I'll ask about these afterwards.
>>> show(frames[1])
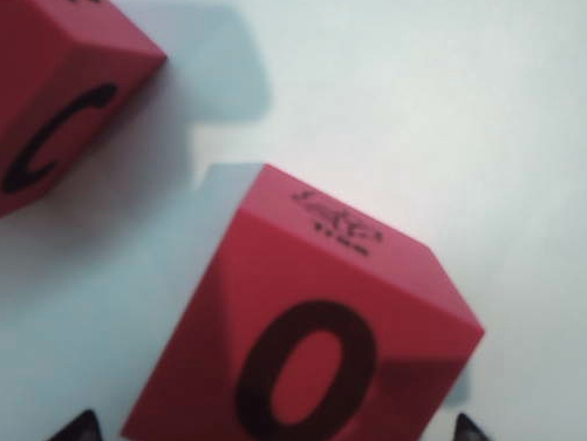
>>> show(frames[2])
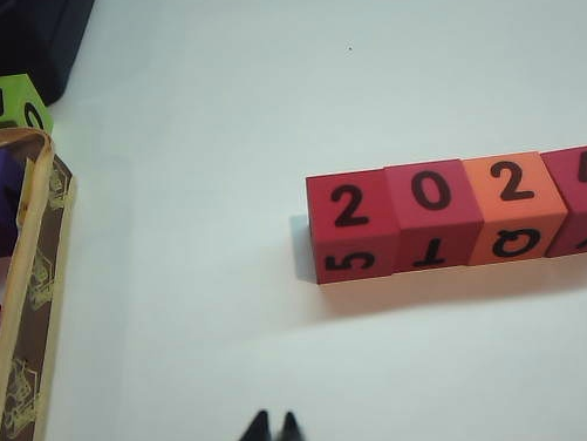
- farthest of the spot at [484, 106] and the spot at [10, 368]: spot at [484, 106]
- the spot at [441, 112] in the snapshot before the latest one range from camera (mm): 136
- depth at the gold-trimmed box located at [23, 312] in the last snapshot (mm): 309
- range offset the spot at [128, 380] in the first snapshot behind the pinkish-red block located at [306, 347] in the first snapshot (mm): 61
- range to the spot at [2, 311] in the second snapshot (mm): 300
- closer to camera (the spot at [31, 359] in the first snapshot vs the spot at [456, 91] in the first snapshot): spot at [456, 91] in the first snapshot
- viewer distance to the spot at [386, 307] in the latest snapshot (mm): 333
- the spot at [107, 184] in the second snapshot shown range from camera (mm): 411
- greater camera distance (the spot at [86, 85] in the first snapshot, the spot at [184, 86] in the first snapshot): spot at [184, 86] in the first snapshot
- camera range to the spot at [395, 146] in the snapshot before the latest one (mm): 139
